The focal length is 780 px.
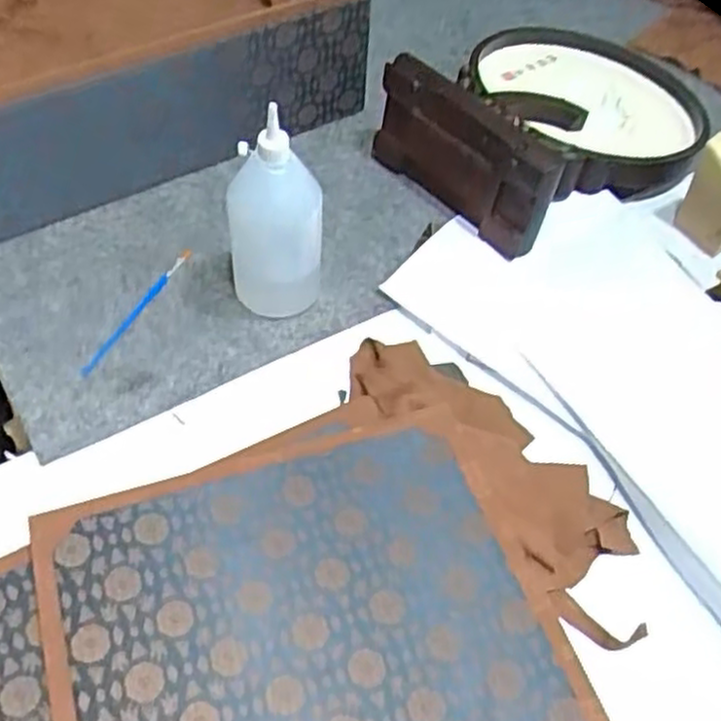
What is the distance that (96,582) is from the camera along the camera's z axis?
20.88 inches

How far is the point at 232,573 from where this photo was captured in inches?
21.34

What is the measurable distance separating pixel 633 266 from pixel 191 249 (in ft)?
1.525

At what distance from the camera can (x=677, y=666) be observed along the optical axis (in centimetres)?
55.7

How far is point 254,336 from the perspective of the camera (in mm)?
687

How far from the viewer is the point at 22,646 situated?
20.07 inches

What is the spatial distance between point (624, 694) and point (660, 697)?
0.025m

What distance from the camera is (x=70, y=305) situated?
68.8 cm

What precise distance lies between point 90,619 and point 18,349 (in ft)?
0.839

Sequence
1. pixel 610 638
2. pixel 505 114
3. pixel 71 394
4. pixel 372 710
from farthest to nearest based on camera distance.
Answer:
pixel 505 114
pixel 71 394
pixel 610 638
pixel 372 710

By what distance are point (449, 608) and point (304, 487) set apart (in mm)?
135

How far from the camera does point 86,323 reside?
677mm

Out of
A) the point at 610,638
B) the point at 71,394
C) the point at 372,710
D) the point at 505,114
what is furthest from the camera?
the point at 505,114

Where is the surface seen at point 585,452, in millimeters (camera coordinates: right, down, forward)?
(187, 77, 649)

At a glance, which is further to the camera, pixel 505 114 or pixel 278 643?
pixel 505 114

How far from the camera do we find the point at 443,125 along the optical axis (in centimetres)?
77.0

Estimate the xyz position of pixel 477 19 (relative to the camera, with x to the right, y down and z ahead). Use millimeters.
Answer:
(155, -452, 1034)

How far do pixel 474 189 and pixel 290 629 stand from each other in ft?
1.559

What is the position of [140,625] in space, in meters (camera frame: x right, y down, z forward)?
(-0.146, 0.175, 0.515)

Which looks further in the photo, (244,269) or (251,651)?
(244,269)

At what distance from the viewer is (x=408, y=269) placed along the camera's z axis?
75.3 cm

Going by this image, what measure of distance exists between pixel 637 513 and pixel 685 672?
122mm

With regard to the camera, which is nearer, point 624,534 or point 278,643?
point 278,643
